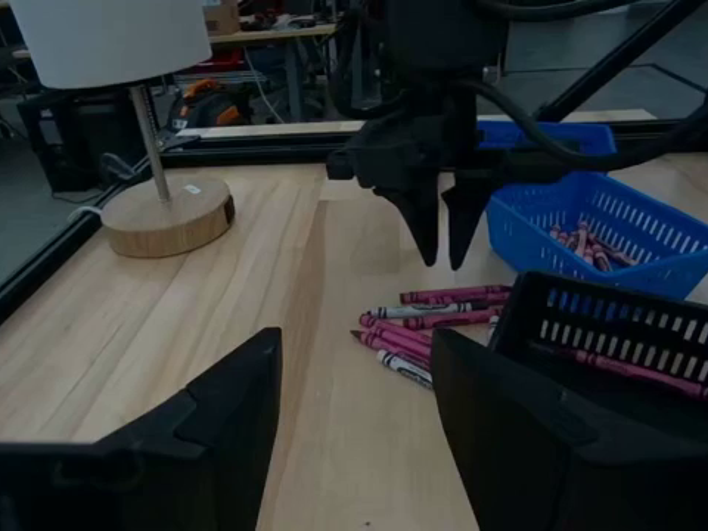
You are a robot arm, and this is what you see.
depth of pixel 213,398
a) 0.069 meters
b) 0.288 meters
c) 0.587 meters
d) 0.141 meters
a
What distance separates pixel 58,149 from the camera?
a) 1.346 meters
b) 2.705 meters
b
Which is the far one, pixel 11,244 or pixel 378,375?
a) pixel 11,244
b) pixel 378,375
a
